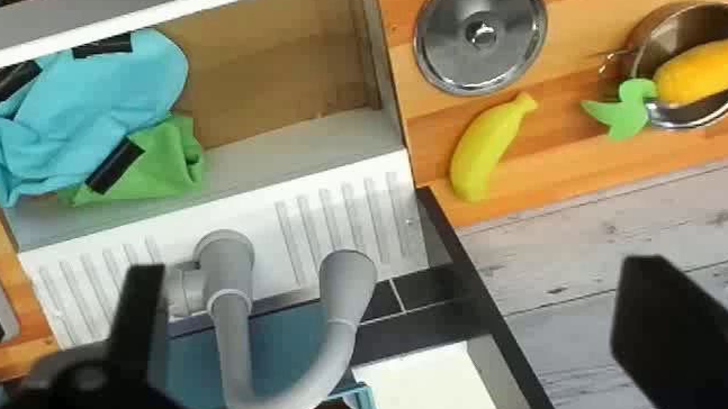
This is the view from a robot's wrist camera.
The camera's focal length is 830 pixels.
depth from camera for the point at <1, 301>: roughly 25.4 in
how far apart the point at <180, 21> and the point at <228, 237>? roughly 7.2 in
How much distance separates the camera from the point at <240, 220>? roughly 26.0 in
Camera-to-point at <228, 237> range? roughly 25.9 in
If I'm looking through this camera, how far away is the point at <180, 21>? roughly 26.1 in
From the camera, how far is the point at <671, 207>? roughly 26.5 in
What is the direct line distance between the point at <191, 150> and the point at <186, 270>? roughly 3.8 in
